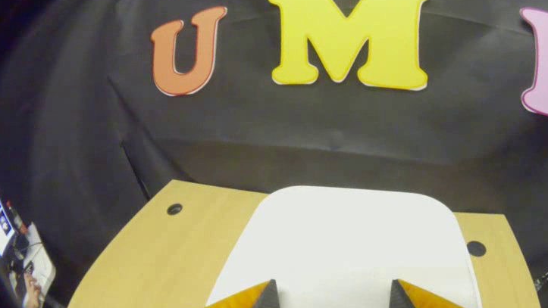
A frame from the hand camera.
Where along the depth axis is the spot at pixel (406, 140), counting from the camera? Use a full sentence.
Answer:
By my estimate, the spot at pixel (406, 140) is 47.7 cm from the camera.
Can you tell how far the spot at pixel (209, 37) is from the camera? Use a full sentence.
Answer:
The distance from the camera to the spot at pixel (209, 37) is 57.9 cm.
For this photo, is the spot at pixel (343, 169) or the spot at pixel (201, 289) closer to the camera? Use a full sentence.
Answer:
Of the spot at pixel (343, 169) and the spot at pixel (201, 289), the camera is closer to the spot at pixel (201, 289).
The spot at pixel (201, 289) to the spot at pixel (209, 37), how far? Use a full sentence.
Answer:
The distance of the spot at pixel (201, 289) from the spot at pixel (209, 37) is about 69.9 cm.
